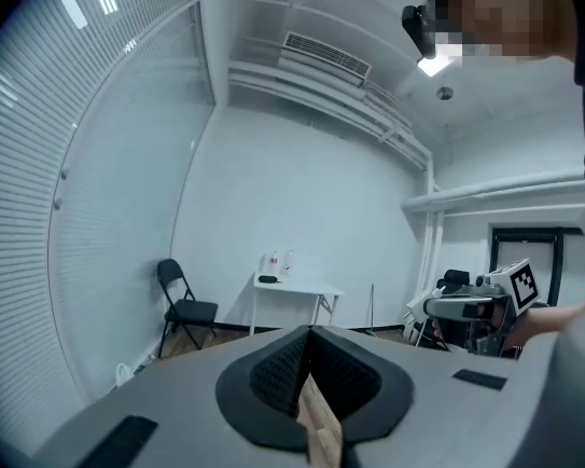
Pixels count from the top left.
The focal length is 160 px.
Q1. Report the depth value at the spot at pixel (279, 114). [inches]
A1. 75.4in.

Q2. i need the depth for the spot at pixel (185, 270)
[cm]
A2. 162.0cm.

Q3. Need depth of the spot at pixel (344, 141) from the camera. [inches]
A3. 82.7in.

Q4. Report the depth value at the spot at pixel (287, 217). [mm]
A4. 1886mm.

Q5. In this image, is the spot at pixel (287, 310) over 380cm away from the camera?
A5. No.

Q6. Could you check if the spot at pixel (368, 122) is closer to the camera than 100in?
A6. Yes.

